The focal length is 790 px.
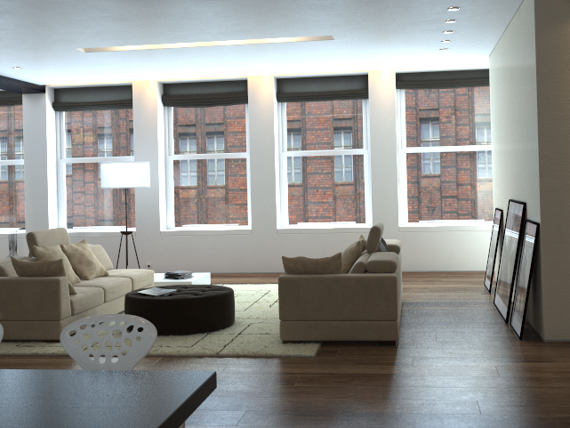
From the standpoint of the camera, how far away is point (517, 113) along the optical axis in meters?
7.81

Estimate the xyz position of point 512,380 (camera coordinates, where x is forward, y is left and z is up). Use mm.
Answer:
(5404, -1550, -1130)

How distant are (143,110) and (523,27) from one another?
22.1ft

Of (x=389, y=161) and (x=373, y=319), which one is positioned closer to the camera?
(x=373, y=319)

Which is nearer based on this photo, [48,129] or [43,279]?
[43,279]

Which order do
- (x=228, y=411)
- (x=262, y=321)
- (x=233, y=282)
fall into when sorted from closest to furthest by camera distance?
(x=228, y=411) < (x=262, y=321) < (x=233, y=282)

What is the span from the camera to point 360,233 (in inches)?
465

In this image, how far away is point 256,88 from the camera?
12.0 metres

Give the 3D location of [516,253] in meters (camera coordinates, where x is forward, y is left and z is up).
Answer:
(7.41, -2.18, -0.37)

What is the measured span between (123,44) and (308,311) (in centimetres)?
406

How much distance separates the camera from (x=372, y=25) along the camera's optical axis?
26.6ft

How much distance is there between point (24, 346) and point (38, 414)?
4877 mm

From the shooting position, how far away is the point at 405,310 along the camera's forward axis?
8381 mm

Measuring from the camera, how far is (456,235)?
38.0 feet

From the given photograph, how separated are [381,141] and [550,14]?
5.32m

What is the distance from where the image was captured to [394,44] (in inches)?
368

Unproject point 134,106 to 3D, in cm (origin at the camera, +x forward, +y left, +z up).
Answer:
(1230, 235, 168)

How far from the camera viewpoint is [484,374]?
220 inches

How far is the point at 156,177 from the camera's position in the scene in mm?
12296

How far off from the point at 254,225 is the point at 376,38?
413 cm

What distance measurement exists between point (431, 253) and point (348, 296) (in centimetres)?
529

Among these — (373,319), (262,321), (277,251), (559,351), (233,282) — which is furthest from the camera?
(277,251)
